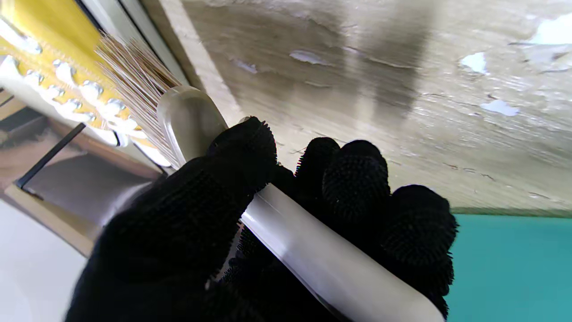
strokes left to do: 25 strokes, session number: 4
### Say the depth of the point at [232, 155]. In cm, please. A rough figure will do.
8 cm

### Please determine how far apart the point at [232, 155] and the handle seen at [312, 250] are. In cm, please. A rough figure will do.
4 cm

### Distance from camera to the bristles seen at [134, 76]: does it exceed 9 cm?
Yes

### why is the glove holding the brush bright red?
it isn't red, it's black

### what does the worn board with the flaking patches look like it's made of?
it looks like it's made of wood.

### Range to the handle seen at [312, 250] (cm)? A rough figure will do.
8 cm

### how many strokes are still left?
there are 25 strokes left.

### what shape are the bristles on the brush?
thin and straight, like wires

